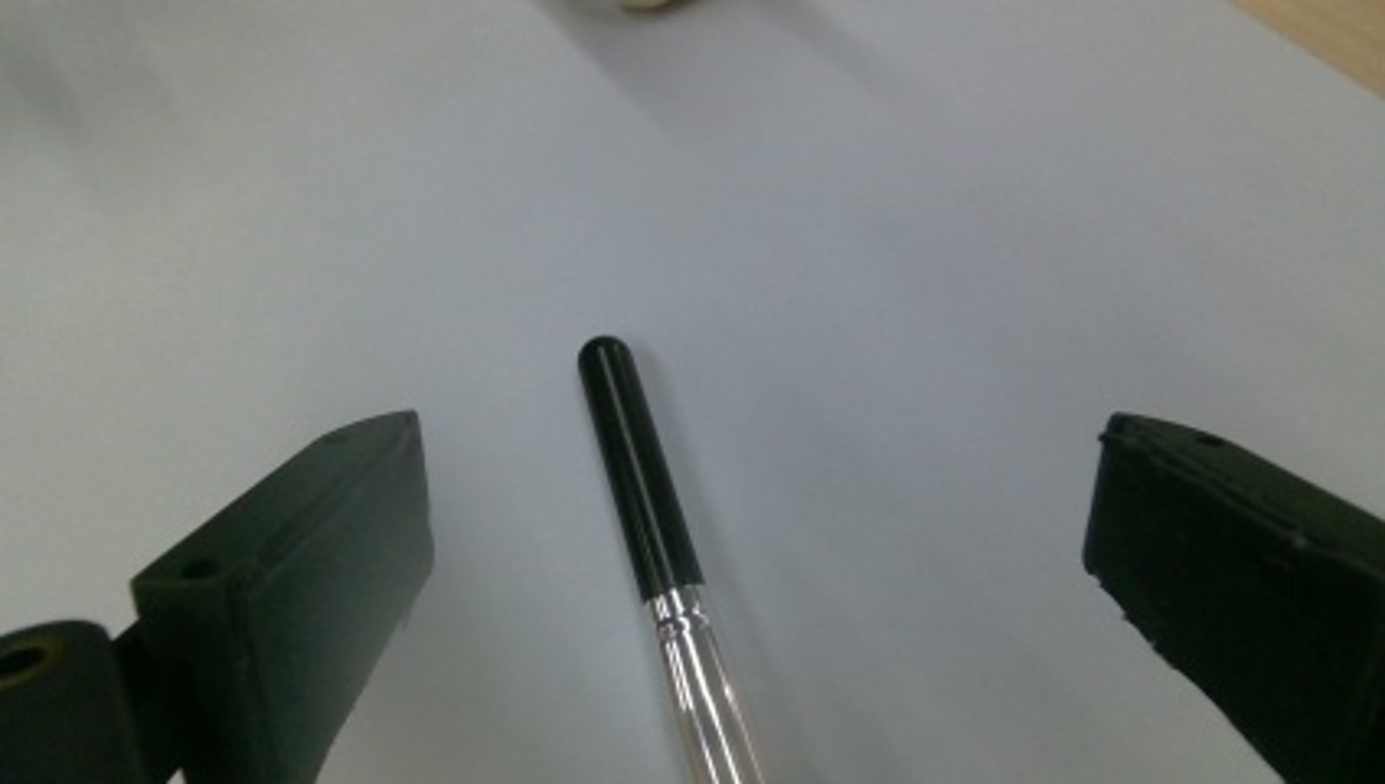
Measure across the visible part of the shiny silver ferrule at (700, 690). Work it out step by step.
Real size ≈ 1.3 cm
Opposite edges: (674, 700), (727, 682)
Size in pixels = √((727 − 674)² + (700 − 682)²) = 56 px
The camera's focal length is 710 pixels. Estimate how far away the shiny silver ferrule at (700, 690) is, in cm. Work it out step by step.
Depth = focal length × real size / size in pixels = 710 × 1.3 / 56 = 16.5 cm
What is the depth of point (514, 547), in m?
0.197
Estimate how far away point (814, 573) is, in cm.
18.7
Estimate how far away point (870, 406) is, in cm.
20.7
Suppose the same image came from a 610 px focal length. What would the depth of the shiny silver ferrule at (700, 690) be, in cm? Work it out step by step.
Depth = focal length × real size / size in pixels = 610 × 1.3 / 56 = 14.2 cm
